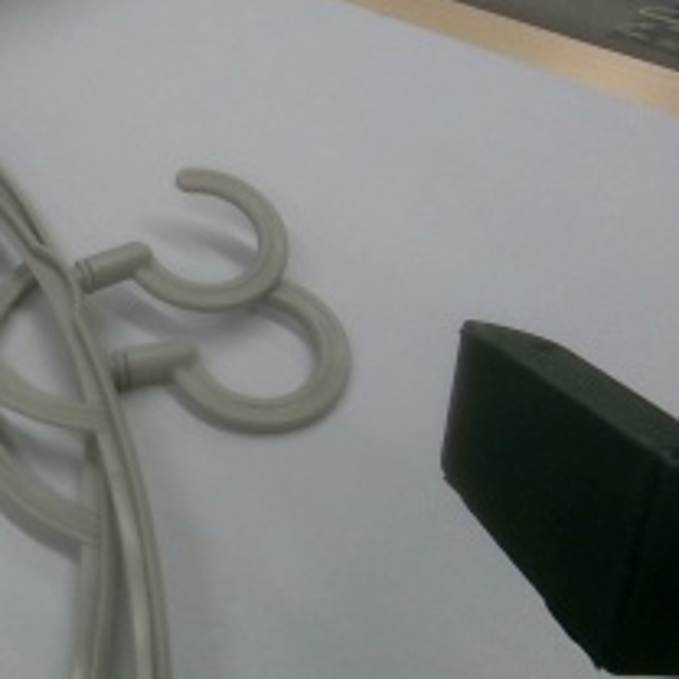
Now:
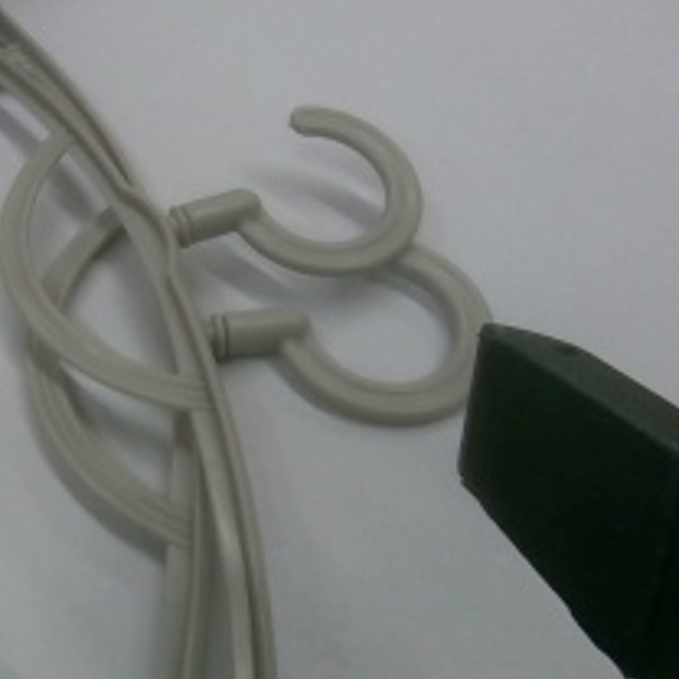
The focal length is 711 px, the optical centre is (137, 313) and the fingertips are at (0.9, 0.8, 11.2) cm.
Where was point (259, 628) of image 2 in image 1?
[154, 604]
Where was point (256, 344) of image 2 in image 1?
[152, 373]
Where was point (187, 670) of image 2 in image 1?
[98, 645]
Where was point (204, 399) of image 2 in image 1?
[106, 422]
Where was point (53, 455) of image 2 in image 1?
out of view
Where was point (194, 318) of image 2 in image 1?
[96, 353]
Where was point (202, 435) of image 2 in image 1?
[105, 451]
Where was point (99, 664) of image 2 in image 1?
[26, 647]
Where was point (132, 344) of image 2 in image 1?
[46, 379]
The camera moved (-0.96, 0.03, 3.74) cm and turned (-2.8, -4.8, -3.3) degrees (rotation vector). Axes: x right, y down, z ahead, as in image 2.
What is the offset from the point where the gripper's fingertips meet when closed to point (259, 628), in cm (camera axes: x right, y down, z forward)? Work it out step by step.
Match in image 1: (154, 604)
Lens distortion: small
Without the rotation = (154, 604) rotated by (2.8, 4.8, 3.3) degrees = (197, 568)
Parallax in x = 197 − 259 = -62 px
Pixels from centre = 197 − 137 = 60 px
Depth = (focal length × move right − pixels from centre × move ahead) / parallax = (711 × (-0.96) − 60 × 3.74) / (-62) = (-682.56 − 224.4) / (-62) = -906.96 / (-62) = 14.6 cm
Right of the camera = (x − centre x) × depth / focal length = (259 − 137) × 14.6 / 711 = 2.5 cm
Down from the camera = (y − centre y) × depth / focal length = (628 − 313) × 14.6 / 711 = 6.5 cm
Offset = (right, down, depth) − fingertips = (2.5, 6.5, 14.6) − (0.9, 0.8, 11.2) = (1.6, 5.7, 3.4) cm
Between the fingers? no
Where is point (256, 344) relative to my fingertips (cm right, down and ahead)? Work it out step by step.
Match in image 1: (152, 373)
Lens distortion: small
Without the rotation = (152, 373) rotated by (2.8, 4.8, 3.3) degrees = (209, 341)
Parallax in x = 209 − 256 = -47 px
Pixels from centre = 209 − 137 = 72 px
Depth = (focal length × move right − pixels from centre × move ahead) / parallax = (711 × (-0.96) − 72 × 3.74) / (-47) = (-682.56 − 269.28) / (-47) = -951.84 / (-47) = 20.3 cm
Right of the camera = (x − centre x) × depth / focal length = (256 − 137) × 20.3 / 711 = 3.4 cm
Down from the camera = (y − centre y) × depth / focal length = (344 − 313) × 20.3 / 711 = 0.9 cm
Offset = (right, down, depth) − fingertips = (3.4, 0.9, 20.3) − (0.9, 0.8, 11.2) = (2.5, 0.1, 9.1) cm
Between the fingers? no
